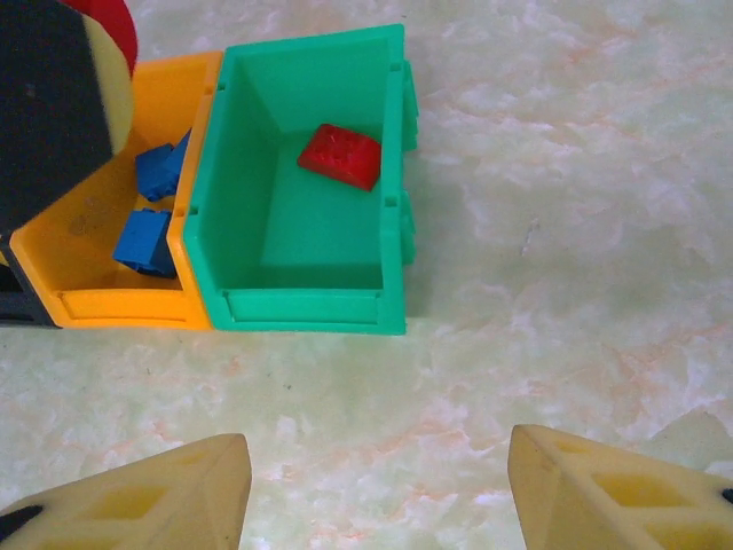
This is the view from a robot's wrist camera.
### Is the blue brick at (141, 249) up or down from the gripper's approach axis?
To aim directly at the blue brick at (141, 249), the end effector must shift, in its own frame, down.

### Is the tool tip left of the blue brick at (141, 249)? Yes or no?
no

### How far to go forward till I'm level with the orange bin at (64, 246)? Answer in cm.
Approximately 21.0cm.

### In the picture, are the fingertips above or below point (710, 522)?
The fingertips appear above point (710, 522) in the picture.

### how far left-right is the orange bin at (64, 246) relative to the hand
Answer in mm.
209mm to the left to line up with the orange bin at (64, 246).

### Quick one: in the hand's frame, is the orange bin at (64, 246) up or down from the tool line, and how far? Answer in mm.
The TCP, moving up or down in the end effector's frame to center on the orange bin at (64, 246), needs to go 35mm down.

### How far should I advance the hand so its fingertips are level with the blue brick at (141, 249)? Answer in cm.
21.7cm.

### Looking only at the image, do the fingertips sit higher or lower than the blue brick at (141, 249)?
The fingertips are lower in the image.

